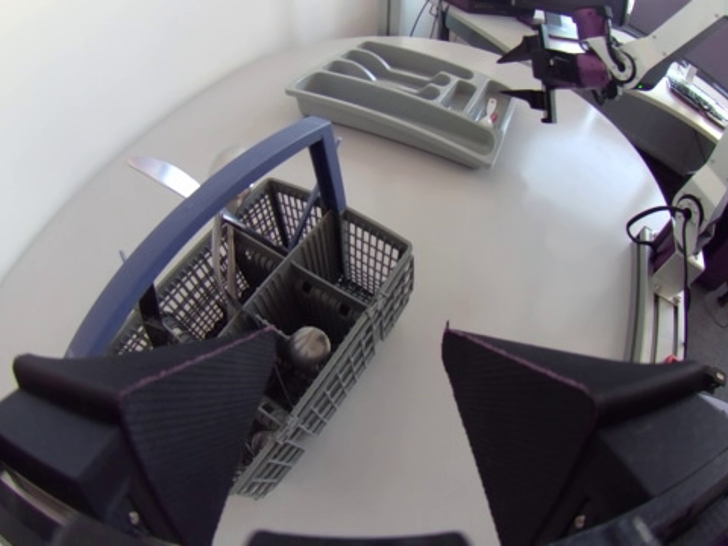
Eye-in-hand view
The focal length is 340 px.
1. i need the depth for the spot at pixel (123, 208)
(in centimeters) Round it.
Approximately 44 cm
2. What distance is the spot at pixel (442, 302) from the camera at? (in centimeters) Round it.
Approximately 36 cm
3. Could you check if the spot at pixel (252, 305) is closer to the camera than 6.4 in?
Nope
